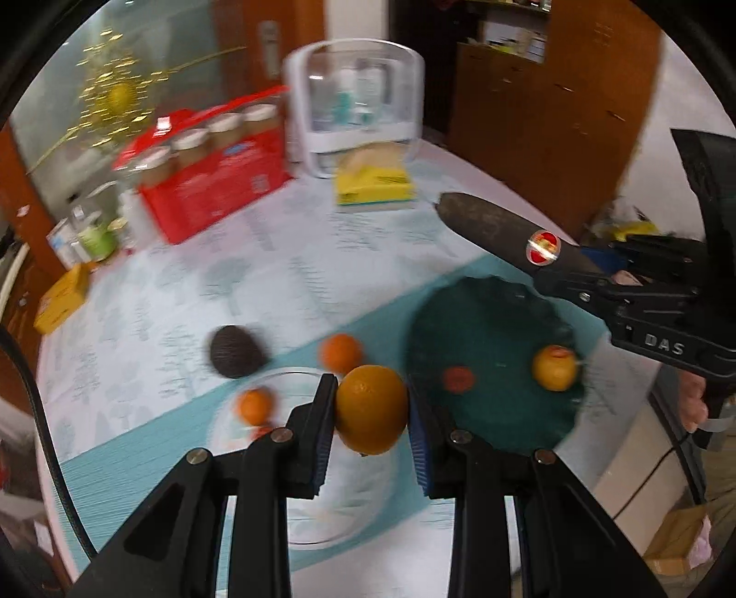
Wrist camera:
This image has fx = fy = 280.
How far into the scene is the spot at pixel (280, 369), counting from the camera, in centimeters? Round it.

Approx. 31 centimeters.

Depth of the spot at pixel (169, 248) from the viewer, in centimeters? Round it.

Approx. 44 centimeters.

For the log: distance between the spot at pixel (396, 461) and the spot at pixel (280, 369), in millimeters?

Approx. 165 millimeters.

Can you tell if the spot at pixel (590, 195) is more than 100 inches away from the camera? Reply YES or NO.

NO.

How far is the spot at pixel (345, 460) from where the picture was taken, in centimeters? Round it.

Approx. 26 centimeters.

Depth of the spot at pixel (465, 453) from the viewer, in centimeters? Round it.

Approx. 7 centimeters.

